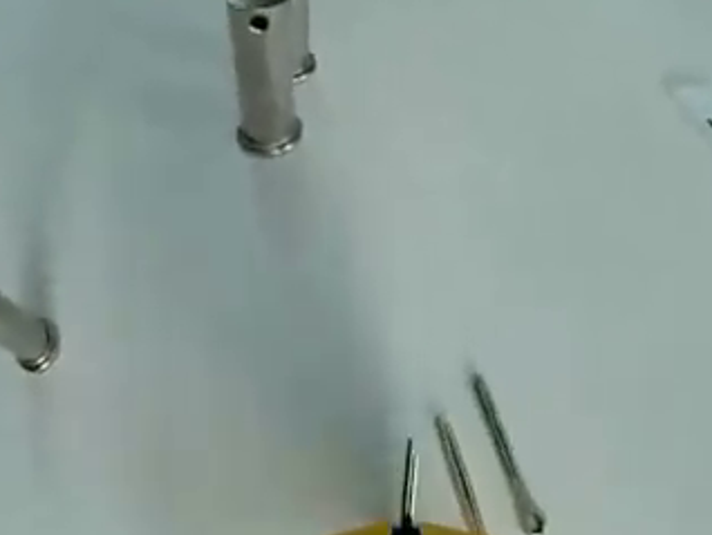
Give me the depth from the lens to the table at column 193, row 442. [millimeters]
Estimated at 124 millimeters.

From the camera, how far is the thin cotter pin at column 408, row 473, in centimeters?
Maybe 12.4 centimeters.

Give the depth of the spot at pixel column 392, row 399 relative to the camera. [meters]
I'd estimate 0.134 meters.

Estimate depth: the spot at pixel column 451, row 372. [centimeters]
That's 13.9 centimeters.

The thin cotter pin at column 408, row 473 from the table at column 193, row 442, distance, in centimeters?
6.2 centimeters

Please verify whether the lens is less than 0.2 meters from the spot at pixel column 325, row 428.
yes

